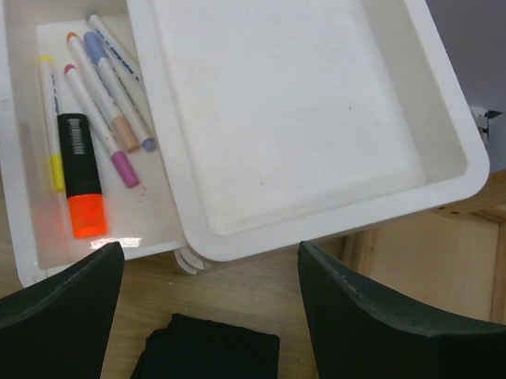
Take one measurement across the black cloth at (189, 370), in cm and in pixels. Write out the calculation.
True size ≈ 15.6 cm
Opposite edges: (135, 367), (276, 376)
Size in pixels = sqrt((276 - 135)^2 + (376 - 367)^2) = 141 px
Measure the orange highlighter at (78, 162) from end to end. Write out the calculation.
True size ≈ 10.5 cm
Opposite edges: (70, 114), (91, 237)
Size in pixels = sqrt((91 - 70)^2 + (237 - 114)^2) = 125 px
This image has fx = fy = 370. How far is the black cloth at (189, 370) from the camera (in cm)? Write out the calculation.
Distance = focal length * true size / size in pixels = 370 * 15.6 / 141 = 40.9 cm
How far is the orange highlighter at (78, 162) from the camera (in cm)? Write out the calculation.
Distance = focal length * true size / size in pixels = 370 * 10.5 / 125 = 31.1 cm
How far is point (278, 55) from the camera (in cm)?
26.8
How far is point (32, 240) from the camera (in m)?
0.231
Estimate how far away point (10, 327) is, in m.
0.072
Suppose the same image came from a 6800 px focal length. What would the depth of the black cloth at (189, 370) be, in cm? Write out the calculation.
Distance = focal length * true size / size in pixels = 6800 * 15.6 / 141 = 752.3 cm
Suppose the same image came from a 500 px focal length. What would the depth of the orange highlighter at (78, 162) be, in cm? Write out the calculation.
Distance = focal length * true size / size in pixels = 500 * 10.5 / 125 = 42.0 cm
